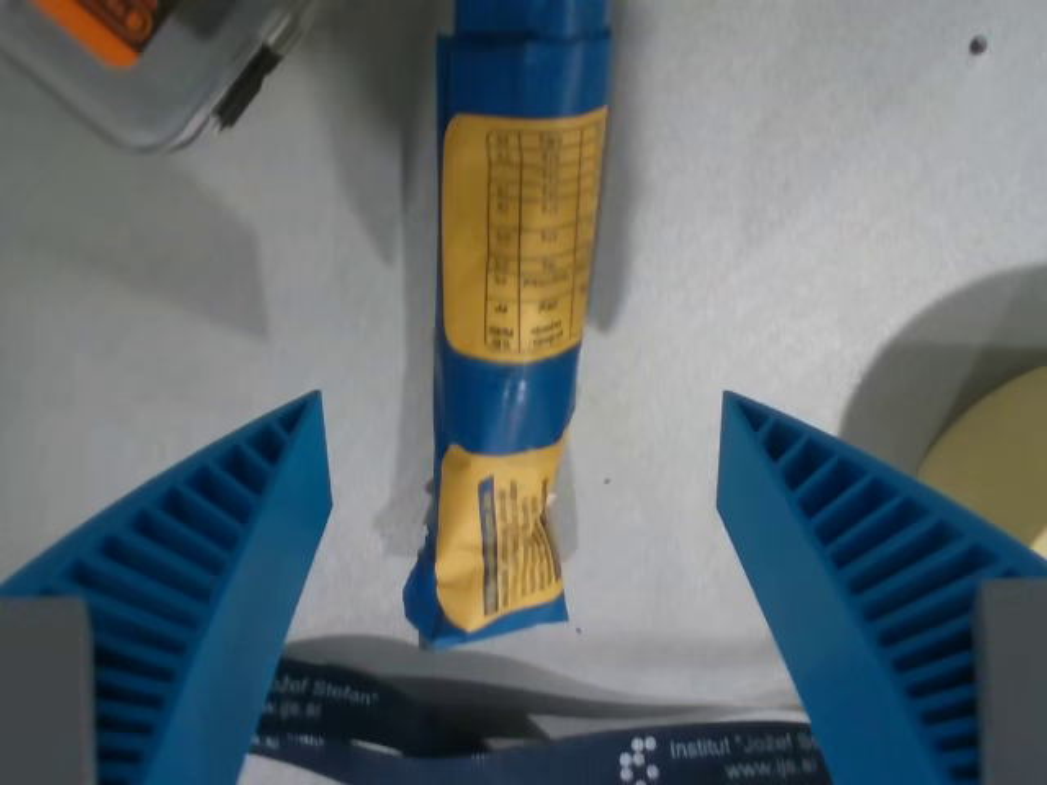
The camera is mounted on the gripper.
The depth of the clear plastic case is 18.7cm.
